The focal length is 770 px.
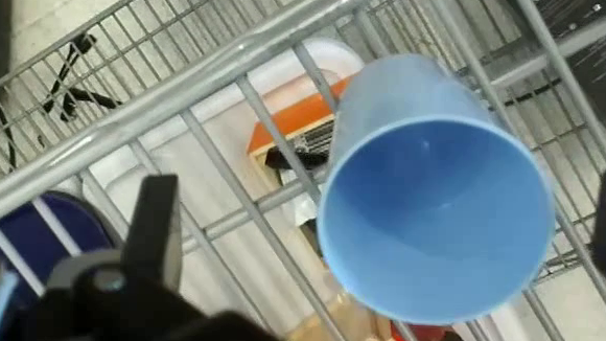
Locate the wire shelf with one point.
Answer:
[211,74]

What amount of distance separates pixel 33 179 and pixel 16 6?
0.754 m

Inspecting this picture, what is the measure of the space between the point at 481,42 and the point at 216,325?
80.6 centimetres

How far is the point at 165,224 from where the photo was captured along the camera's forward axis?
13.2 cm

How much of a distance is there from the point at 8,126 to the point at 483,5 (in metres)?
0.600

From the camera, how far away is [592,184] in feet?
3.092

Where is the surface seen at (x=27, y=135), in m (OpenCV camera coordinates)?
(-0.362, -0.046, 0.985)

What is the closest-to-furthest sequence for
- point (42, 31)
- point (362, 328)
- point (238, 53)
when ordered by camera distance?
point (238, 53) < point (362, 328) < point (42, 31)

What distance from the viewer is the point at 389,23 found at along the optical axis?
0.846 meters

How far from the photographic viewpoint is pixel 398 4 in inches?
33.03

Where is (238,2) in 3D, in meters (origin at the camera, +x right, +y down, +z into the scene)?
(-0.074, -0.193, 0.868)

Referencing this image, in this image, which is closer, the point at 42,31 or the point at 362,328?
the point at 362,328

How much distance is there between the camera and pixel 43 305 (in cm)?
11.5

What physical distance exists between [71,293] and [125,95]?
2.827ft

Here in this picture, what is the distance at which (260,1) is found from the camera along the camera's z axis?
0.866 meters

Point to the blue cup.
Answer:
(433, 191)

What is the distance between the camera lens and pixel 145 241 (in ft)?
0.416

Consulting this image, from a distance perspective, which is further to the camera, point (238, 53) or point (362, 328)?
point (362, 328)

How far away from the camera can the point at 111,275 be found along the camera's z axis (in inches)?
4.48
